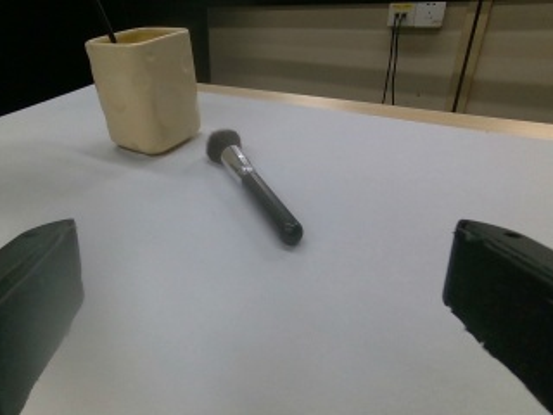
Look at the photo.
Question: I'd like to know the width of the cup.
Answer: about 9.9 cm

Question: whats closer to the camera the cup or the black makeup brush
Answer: the black makeup brush

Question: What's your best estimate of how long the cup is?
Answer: about 13.9 cm

